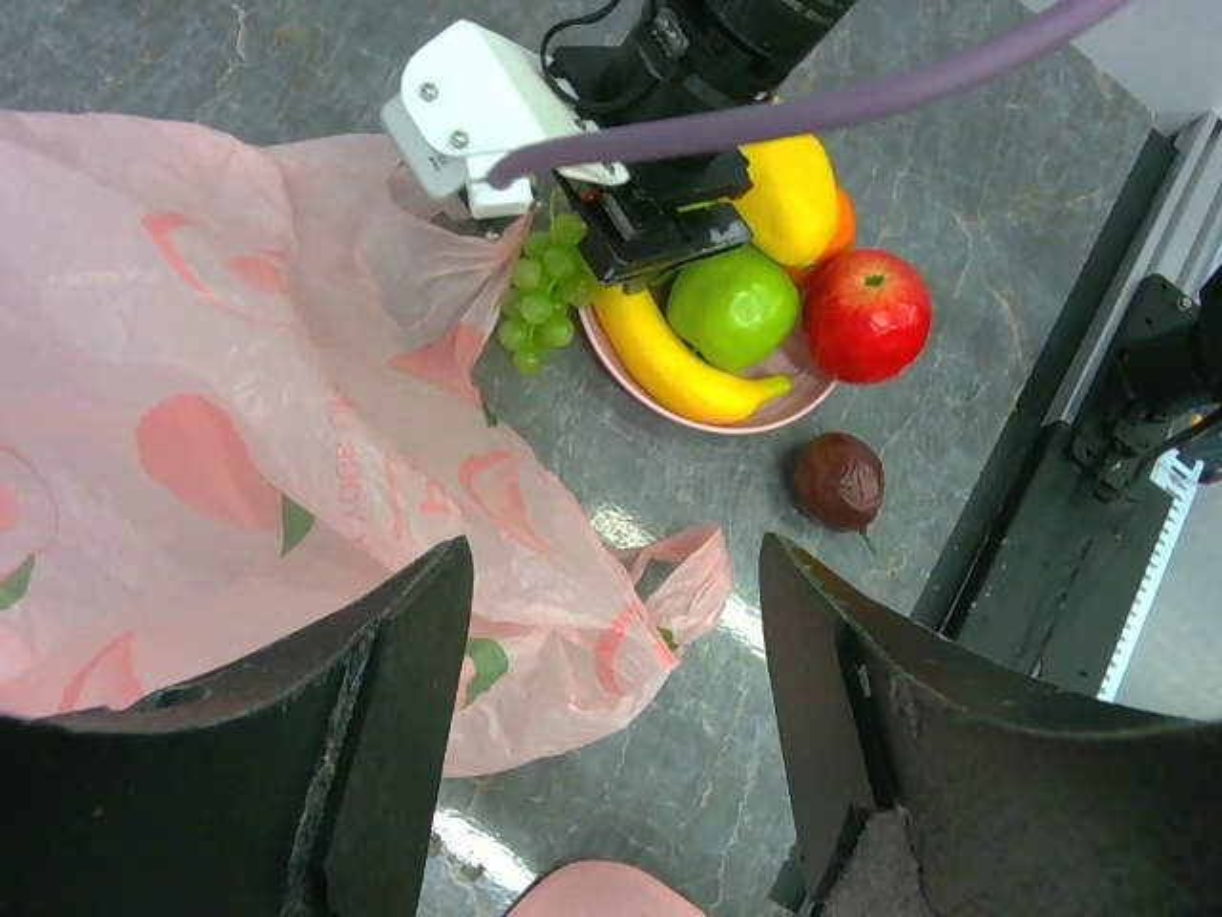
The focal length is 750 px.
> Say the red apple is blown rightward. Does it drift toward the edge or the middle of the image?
the edge
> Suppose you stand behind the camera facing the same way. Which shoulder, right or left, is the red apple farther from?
left
